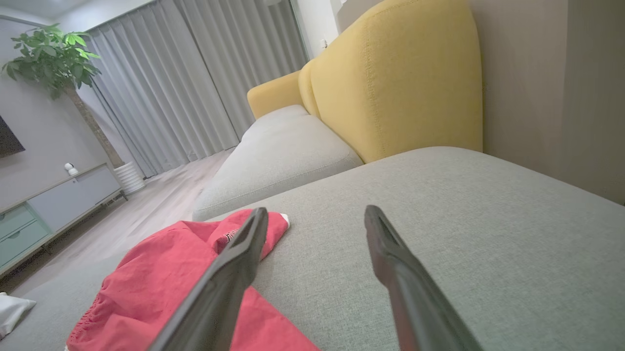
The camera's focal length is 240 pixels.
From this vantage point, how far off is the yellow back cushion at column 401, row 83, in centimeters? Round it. ~57 cm
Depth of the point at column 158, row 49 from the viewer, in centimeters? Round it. ~324 cm
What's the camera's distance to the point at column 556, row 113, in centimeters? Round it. ~46 cm
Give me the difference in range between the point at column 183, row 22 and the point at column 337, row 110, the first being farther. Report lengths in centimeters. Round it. ~223 cm
